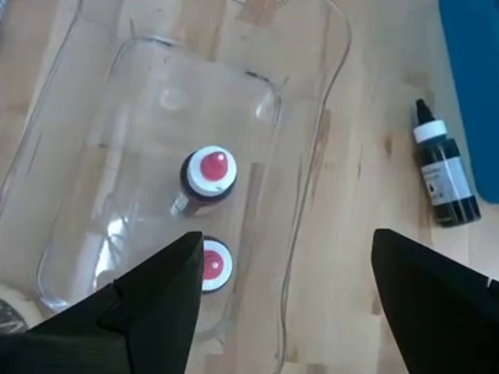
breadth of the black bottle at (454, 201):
3.5 centimeters
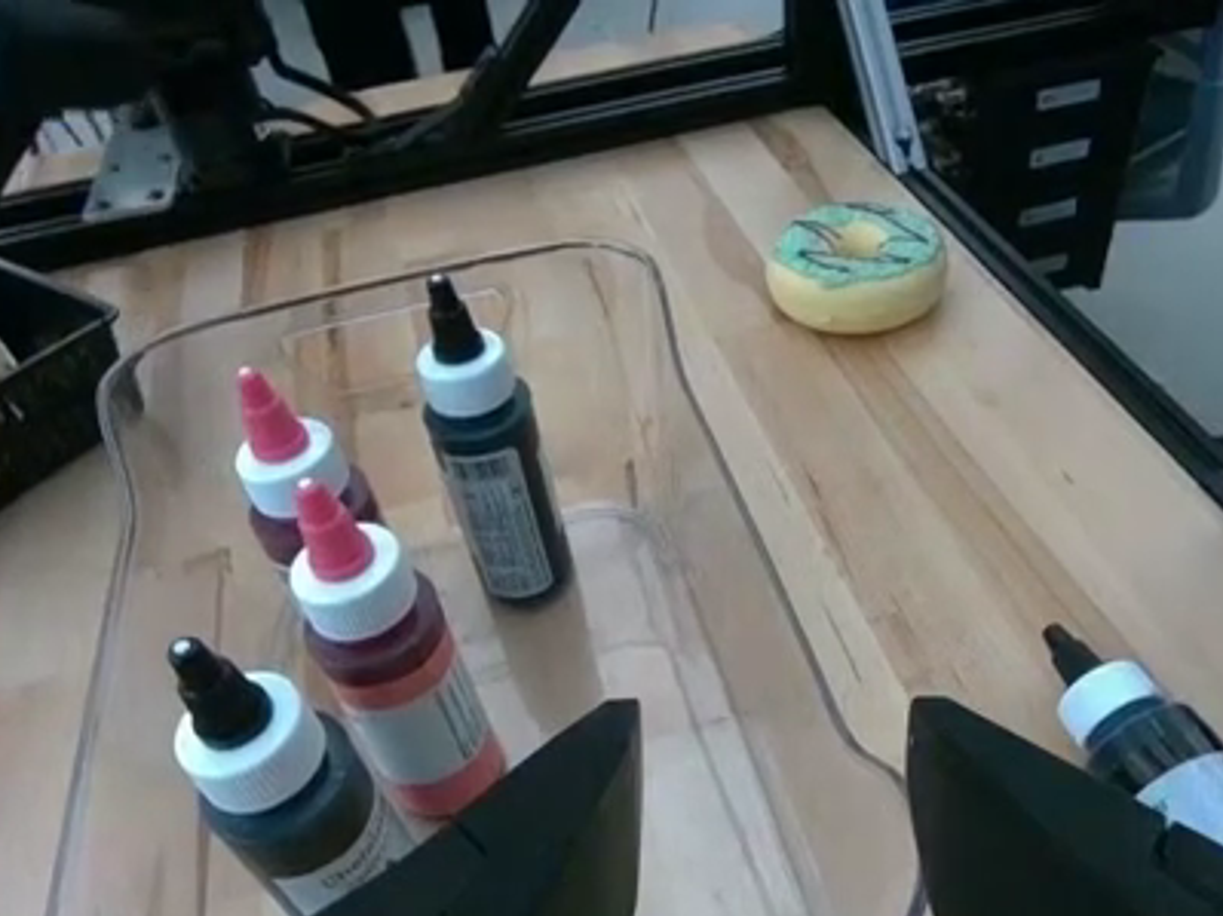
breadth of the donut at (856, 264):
8.0 centimeters
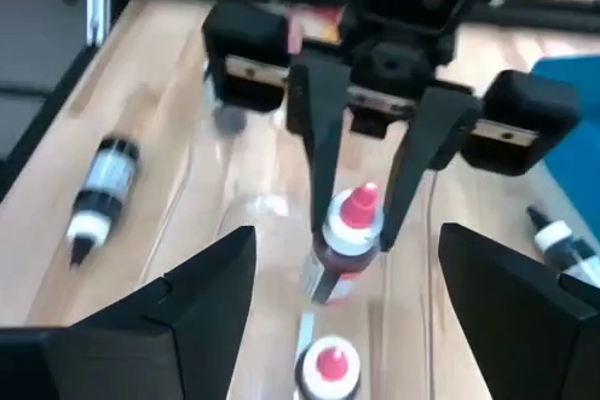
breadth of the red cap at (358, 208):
1.4 centimeters
